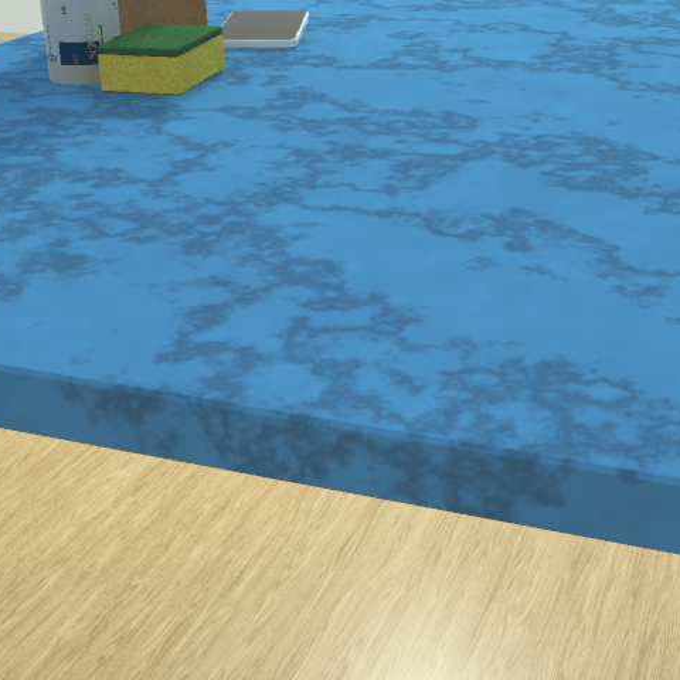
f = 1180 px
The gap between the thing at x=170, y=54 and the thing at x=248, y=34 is 8.0 cm.
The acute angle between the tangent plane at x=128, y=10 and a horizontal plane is 90°.
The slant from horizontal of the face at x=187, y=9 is 90°.
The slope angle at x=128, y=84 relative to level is 88°.
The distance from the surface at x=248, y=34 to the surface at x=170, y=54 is 21.1 cm.
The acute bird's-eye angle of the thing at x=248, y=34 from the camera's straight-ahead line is 3°.
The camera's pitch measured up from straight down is 65°.
